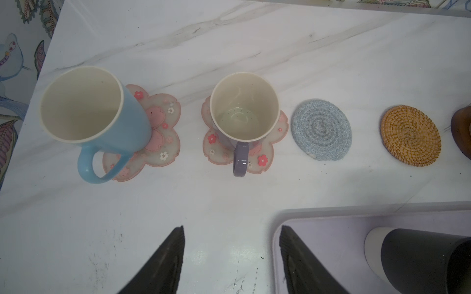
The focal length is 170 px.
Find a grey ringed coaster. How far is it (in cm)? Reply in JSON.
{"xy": [321, 129], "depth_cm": 29.0}
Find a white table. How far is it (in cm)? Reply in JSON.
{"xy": [127, 216], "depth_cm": 24.4}
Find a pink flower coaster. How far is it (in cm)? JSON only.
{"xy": [163, 142], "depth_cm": 27.2}
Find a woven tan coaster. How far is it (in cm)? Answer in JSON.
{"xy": [410, 136], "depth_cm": 29.7}
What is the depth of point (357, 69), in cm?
33.2
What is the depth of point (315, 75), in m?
0.323
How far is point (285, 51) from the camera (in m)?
0.333
